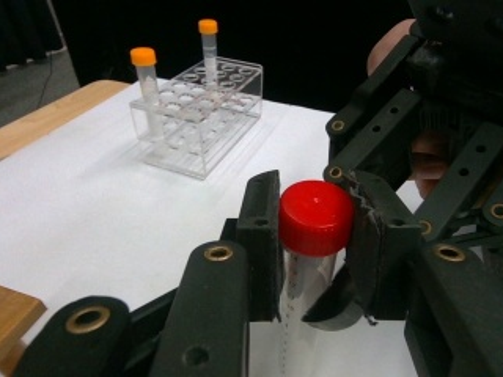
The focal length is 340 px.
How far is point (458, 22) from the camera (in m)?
0.106
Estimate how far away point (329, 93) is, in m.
0.858
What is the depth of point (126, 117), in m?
0.460
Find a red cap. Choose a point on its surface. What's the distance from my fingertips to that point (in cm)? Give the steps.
Where the fingertips would meet: at (312, 208), depth ≈ 11.2 cm
Red cap: at (315, 203), depth ≈ 8.5 cm
Ahead = object depth − fingertip depth = 8.5 − 11.2 = -2.7 cm
Right of the fingertips ≈ -0.2 cm
Down from the fingertips ≈ -0.3 cm
Total distance = √(ahead² + right² + down²) = √((-2.7)² + (-0.2)² + (-0.3)²) = 2.7 cm
